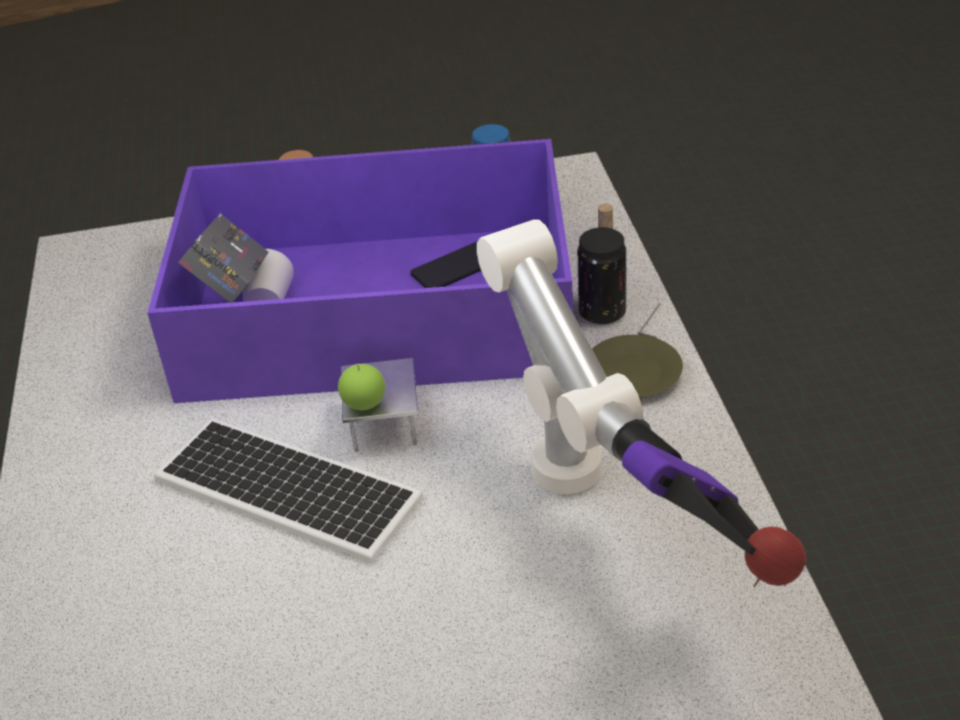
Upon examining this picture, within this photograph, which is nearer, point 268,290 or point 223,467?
point 223,467

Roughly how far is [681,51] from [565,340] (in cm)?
297.1

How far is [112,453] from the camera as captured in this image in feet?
6.023

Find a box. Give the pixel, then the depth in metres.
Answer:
[224, 258], 1.850 metres

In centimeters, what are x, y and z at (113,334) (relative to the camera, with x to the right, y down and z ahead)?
(-58.8, -4.1, 205.6)

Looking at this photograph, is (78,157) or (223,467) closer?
(223,467)

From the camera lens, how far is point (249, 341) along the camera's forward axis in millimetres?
1843

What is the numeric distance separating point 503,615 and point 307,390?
0.521 m

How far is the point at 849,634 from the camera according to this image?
2.398 metres

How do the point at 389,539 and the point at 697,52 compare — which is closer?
the point at 389,539

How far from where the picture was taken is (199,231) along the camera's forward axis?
2.123 metres

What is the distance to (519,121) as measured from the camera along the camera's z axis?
3997 millimetres

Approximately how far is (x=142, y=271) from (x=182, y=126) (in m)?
2.060

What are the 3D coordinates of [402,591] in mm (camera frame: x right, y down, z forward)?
(-97, 289, 1600)

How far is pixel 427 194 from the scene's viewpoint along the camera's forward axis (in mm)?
2153

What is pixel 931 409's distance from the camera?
2.857m

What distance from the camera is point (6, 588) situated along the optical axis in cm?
164.9

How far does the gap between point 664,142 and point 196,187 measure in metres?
2.028

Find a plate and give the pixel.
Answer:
(640,362)
